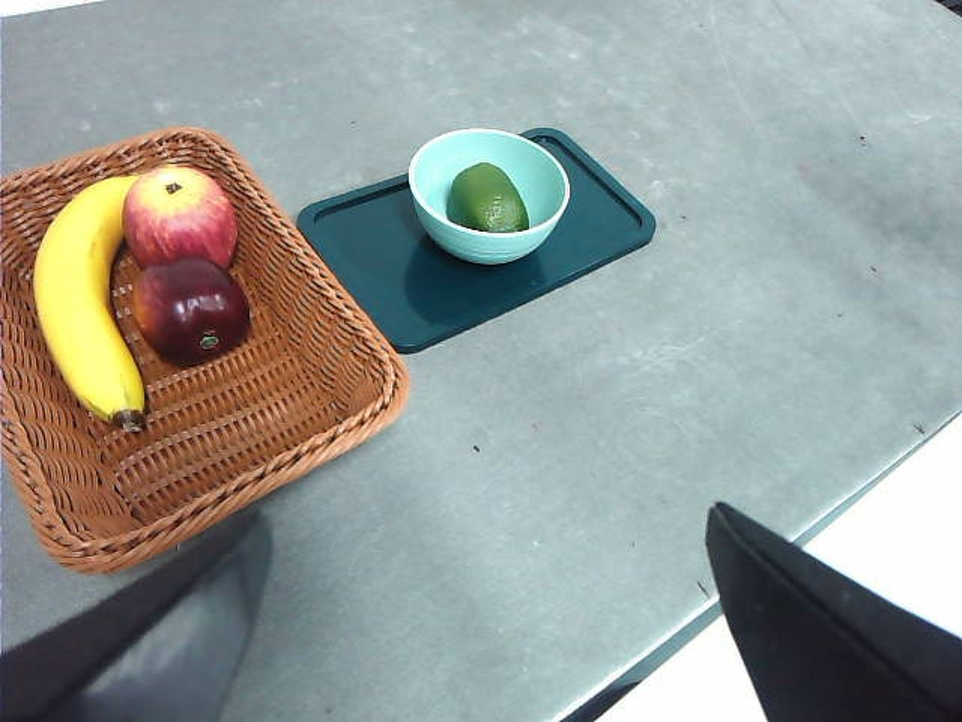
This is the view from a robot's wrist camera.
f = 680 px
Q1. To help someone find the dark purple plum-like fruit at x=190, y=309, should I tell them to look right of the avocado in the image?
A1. no

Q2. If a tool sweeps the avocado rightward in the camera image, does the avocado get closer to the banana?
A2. no

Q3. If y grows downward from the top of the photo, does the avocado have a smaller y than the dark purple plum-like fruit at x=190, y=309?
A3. yes

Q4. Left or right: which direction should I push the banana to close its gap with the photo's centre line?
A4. right

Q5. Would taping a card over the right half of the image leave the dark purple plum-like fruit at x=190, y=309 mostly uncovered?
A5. yes

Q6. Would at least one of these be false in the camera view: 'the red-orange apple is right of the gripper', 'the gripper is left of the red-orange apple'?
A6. yes

